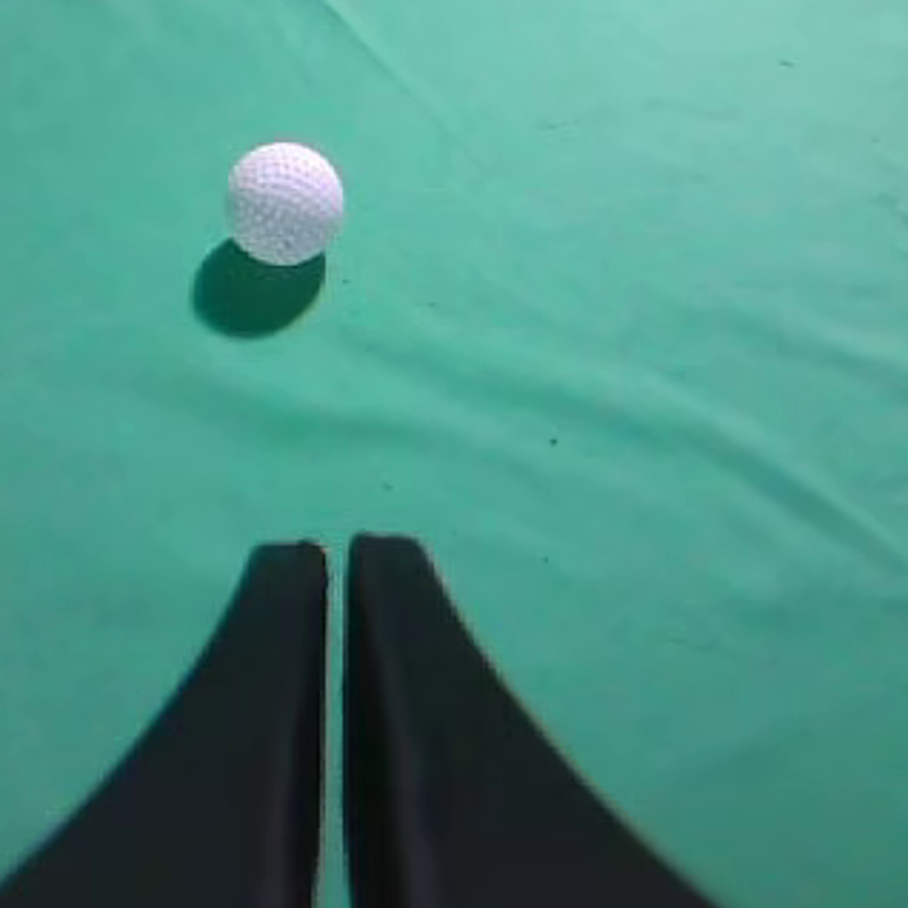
**Question:** To move the ball closer to the middle of the picture, which way would it have to go, right or left?
**Answer:** right

**Question:** Before grasping, the arm should get the ball into the image centre. Should the camera yaw right or left?
**Answer:** left

